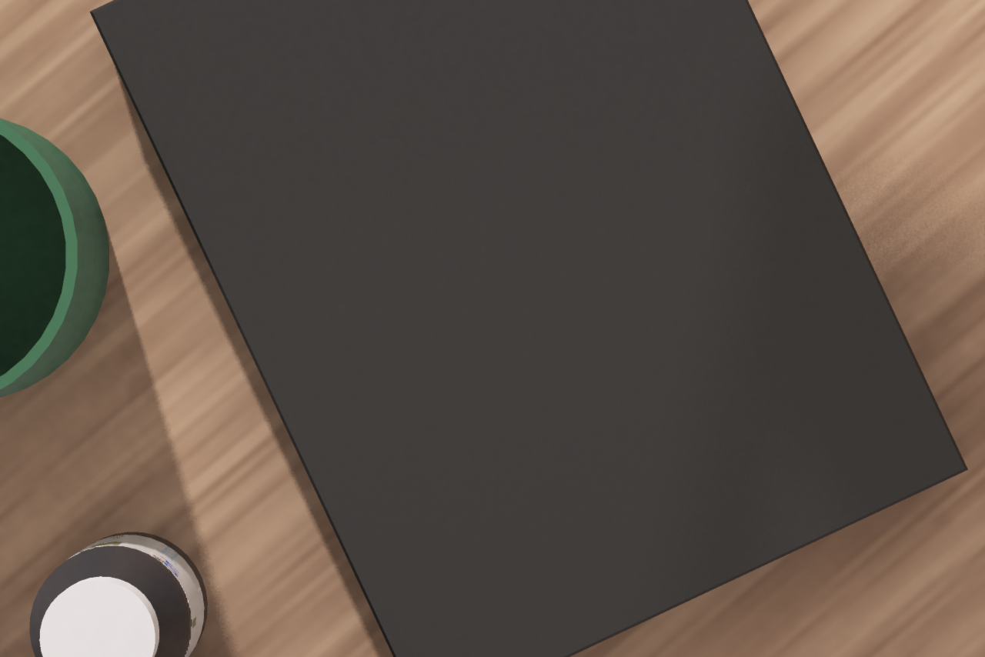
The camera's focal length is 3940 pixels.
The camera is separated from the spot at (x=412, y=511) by 109.3 cm.
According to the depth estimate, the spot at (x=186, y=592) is 106.6 cm from the camera.
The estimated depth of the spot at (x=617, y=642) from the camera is 112.4 cm.
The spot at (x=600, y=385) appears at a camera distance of 109.2 cm.
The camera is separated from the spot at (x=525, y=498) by 109.3 cm.
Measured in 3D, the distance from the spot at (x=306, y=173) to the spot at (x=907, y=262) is 17.4 cm.
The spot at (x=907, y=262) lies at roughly 112.3 cm from the camera.
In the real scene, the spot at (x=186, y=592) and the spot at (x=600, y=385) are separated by 12.8 cm, point to point.
